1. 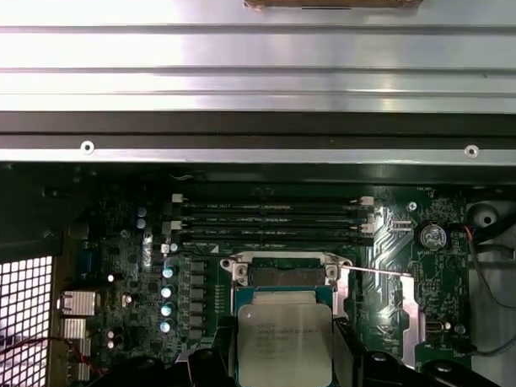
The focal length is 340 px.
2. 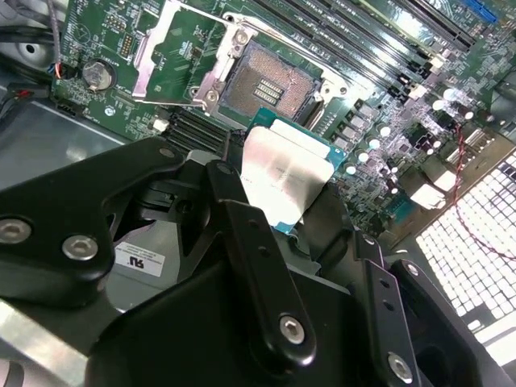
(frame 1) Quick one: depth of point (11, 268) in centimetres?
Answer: Around 19.6 centimeters.
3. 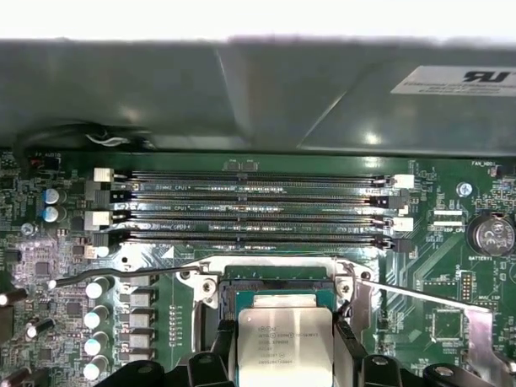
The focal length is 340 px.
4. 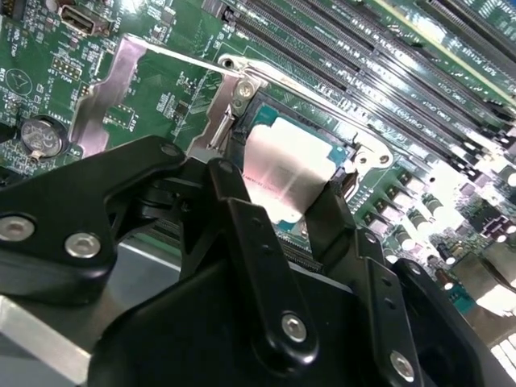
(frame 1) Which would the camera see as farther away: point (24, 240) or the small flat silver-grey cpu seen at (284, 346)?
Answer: Point (24, 240) is more distant.
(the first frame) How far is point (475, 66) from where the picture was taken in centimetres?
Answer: Somewhere near 29.4 centimeters.
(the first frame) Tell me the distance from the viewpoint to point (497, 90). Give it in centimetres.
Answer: It's roughly 29.2 centimeters from the lens.
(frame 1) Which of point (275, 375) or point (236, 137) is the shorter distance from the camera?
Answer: Point (236, 137) is closer.
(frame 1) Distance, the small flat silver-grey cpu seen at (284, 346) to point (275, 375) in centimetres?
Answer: Roughly 1.3 centimeters.
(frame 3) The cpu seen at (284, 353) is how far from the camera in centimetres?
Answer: I'd say 15.0 centimeters.
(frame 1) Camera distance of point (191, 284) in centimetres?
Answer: Around 26.0 centimeters.
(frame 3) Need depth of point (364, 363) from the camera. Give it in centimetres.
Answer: I'd estimate 10.9 centimeters.
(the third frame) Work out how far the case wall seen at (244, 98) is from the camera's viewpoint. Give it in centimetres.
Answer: Around 9.4 centimeters.
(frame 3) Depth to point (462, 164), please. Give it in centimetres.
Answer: Looks like 17.6 centimeters.
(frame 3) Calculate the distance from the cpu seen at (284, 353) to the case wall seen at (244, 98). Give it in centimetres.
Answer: 11.5 centimeters or so.
